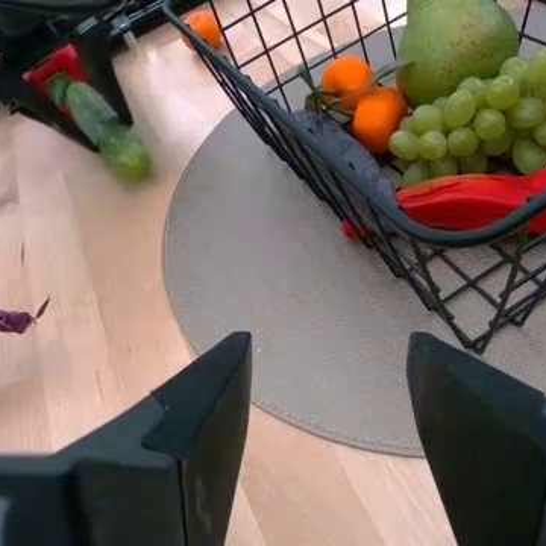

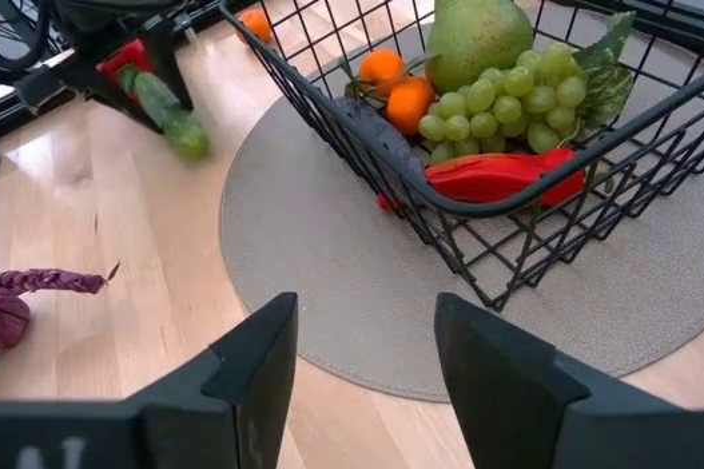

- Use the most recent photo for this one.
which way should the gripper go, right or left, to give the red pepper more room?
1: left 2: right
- 1
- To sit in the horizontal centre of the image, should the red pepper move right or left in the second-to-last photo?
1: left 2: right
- 1
